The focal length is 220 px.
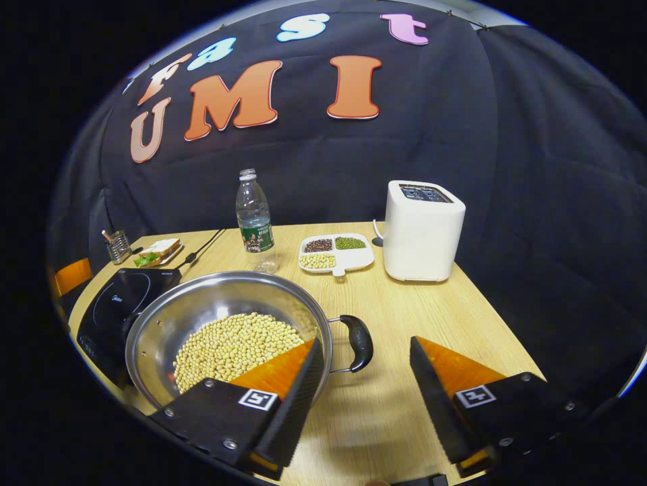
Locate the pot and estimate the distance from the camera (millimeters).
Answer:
[227, 331], 260 millimeters

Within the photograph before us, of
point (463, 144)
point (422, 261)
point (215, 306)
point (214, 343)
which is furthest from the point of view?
point (463, 144)

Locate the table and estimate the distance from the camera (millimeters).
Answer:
[443, 310], 274 millimeters

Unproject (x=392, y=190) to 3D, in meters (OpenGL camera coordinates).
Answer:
(0.120, 0.109, -0.361)

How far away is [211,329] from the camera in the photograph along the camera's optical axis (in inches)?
10.25

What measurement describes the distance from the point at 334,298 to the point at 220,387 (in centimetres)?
27.6

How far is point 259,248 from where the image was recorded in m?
0.387

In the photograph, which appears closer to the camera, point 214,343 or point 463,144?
point 214,343

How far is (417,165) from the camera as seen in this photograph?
0.616 meters

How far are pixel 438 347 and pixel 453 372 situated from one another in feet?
0.105

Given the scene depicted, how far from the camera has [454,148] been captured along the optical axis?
560 millimetres

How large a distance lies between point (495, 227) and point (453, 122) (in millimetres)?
445

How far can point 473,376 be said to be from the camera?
0.068 meters

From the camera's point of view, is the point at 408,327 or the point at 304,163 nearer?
the point at 408,327

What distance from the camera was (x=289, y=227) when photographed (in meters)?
0.630

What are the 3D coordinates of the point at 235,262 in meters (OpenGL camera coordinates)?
(-0.203, -0.048, -0.466)

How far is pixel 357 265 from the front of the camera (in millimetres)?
397

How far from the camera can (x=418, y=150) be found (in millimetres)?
592

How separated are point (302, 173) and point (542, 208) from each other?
76.2 centimetres
